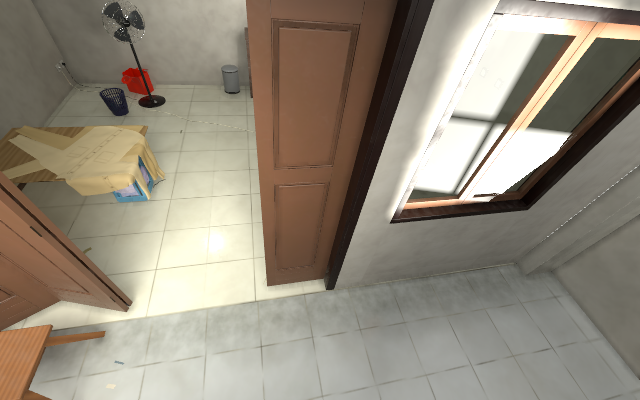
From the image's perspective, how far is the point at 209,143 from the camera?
3.49 m

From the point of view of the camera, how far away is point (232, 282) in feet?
7.55

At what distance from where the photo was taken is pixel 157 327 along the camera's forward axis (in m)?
2.01

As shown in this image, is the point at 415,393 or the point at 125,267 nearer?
the point at 415,393

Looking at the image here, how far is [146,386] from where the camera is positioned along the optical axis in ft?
5.82

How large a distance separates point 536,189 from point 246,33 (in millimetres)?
3901

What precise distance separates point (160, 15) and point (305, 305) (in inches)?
165.15

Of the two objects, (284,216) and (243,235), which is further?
(243,235)

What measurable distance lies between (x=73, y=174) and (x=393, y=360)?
2.98m

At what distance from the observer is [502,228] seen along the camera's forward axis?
2.12 m

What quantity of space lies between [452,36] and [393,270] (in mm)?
1814

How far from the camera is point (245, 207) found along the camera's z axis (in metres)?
2.86

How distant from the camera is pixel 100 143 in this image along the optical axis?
255.8 centimetres

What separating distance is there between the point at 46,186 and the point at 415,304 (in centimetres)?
376.1

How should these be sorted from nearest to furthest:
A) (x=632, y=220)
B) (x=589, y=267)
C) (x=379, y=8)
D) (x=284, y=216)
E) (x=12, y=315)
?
1. (x=379, y=8)
2. (x=284, y=216)
3. (x=12, y=315)
4. (x=632, y=220)
5. (x=589, y=267)

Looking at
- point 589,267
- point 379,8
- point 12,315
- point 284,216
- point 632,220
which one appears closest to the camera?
point 379,8

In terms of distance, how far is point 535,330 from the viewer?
231.3 centimetres

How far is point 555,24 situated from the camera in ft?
3.42

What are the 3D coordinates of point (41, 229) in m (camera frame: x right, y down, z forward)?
(-1.336, 0.142, 1.306)

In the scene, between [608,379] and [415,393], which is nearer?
[415,393]

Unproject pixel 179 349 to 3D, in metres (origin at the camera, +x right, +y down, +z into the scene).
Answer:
(-0.997, 1.061, 1.932)

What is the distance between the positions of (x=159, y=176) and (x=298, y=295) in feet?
6.73

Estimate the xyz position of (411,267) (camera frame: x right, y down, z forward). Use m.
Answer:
(0.788, 0.581, 2.343)
